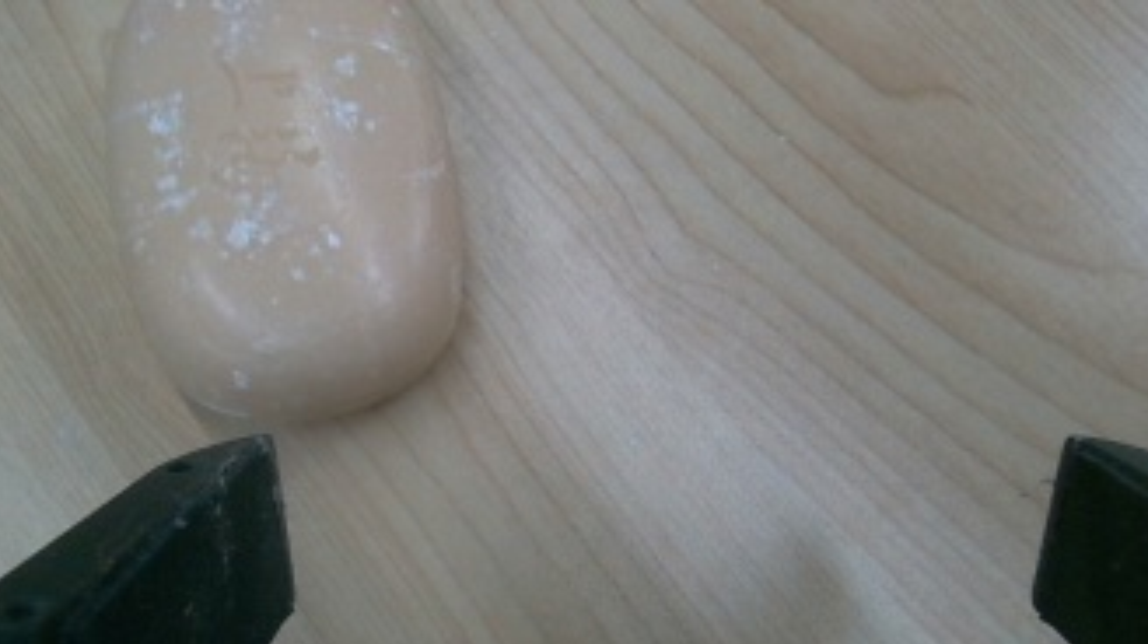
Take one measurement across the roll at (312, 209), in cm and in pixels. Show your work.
Actual size ≈ 5.5 cm
Opposite edges: (118, 218), (461, 203)
Apparent size = √((461 − 118)² + (218 − 203)²) = 343 px
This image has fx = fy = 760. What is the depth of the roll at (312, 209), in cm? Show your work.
Depth = focal length × actual size ÷ apparent size = 760 × 5.5 ÷ 343 = 12.2 cm
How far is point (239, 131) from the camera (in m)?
0.12
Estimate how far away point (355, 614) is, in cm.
13.0
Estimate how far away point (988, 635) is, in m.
0.13
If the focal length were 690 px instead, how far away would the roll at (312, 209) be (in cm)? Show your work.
Depth = focal length × actual size ÷ apparent size = 690 × 5.5 ÷ 343 = 11.1 cm
